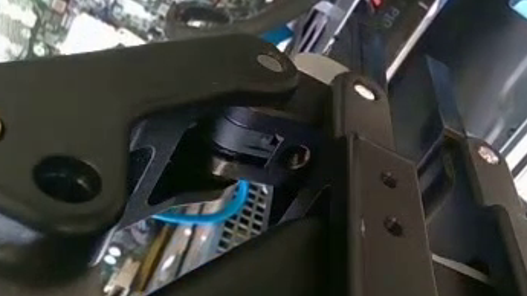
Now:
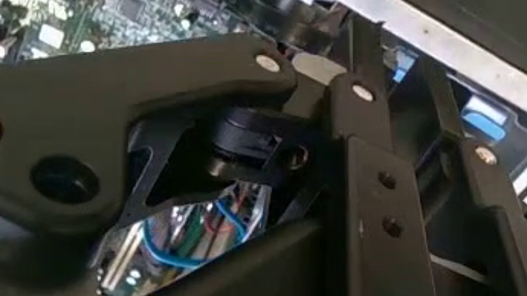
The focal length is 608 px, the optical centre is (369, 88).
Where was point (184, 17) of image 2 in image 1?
out of view
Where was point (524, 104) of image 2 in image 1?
out of view
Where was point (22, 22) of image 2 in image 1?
out of view
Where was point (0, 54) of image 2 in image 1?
out of view
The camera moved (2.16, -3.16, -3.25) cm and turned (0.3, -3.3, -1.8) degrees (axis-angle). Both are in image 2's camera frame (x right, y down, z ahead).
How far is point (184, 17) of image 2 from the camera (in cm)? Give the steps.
Same point in image 1: out of view, so can't triangulate
Depth ≈ 35.5 cm
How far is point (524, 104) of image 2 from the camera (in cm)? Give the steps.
Same point in image 1: out of view, so can't triangulate
Depth ≈ 19.7 cm
